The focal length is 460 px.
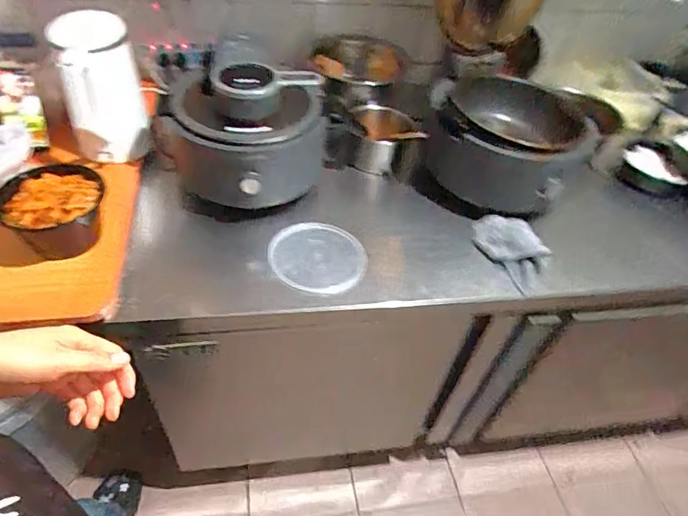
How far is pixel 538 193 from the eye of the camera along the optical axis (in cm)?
92.8

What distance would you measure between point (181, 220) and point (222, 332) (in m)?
0.324

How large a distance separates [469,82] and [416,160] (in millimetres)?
243

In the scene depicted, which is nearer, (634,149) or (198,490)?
(634,149)

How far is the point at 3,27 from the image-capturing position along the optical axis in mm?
1073

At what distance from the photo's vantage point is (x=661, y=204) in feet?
3.508

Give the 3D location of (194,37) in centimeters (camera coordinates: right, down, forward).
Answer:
(-41.4, -61.0, 125.2)

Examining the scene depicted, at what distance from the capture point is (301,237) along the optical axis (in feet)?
2.944

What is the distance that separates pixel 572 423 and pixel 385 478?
590 mm

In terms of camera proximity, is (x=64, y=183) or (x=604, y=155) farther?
(x=604, y=155)

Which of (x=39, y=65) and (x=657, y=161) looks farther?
(x=657, y=161)

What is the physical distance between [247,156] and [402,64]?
2.455 ft

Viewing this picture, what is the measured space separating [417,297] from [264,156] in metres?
0.365

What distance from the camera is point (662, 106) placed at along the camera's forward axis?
1.268 m

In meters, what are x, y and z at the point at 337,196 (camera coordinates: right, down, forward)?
(-0.017, -0.148, 1.106)

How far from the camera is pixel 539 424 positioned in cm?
143.4

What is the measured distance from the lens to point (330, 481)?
1388 mm

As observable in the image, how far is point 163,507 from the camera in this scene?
1.276 metres

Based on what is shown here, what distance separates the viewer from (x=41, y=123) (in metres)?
0.924

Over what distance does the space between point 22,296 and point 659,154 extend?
1.411 meters

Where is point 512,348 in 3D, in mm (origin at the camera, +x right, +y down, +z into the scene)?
(355, 193, 1000)

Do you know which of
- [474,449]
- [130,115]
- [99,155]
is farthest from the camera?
[474,449]

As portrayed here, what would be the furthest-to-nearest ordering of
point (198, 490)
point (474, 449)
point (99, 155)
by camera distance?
point (474, 449) → point (198, 490) → point (99, 155)
